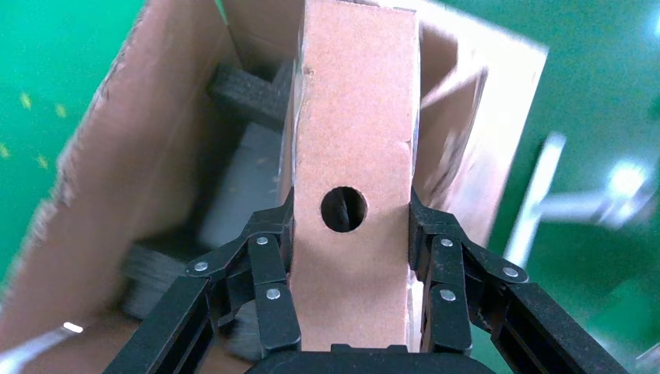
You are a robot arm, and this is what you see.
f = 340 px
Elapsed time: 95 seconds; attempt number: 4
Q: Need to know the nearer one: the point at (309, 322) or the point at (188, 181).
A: The point at (309, 322)
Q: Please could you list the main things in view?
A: In view are a black gripper, a narrow cardboard box with a round hole, a larger open cardboard box with dark grey pieces inside, a green surface and some blurry pale objects.
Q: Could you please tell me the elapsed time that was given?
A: The elapsed time given is 95 seconds.
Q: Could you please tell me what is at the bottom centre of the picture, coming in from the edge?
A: It is a black robotic gripper with two jointed fingers.
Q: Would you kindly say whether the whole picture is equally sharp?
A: No, the middle foreground is fairly sharp, while much of the background is blurred.
